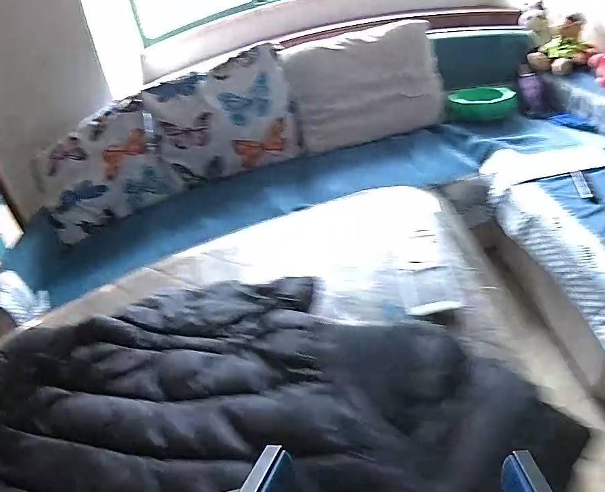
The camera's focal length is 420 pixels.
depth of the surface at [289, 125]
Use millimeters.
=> 1390 mm
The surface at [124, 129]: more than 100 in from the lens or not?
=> No
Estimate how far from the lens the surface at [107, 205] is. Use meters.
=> 1.454 m
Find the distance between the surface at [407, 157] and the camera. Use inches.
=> 47.7 in
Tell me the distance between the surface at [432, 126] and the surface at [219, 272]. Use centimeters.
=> 115.1 cm
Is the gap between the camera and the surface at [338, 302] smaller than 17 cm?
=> No
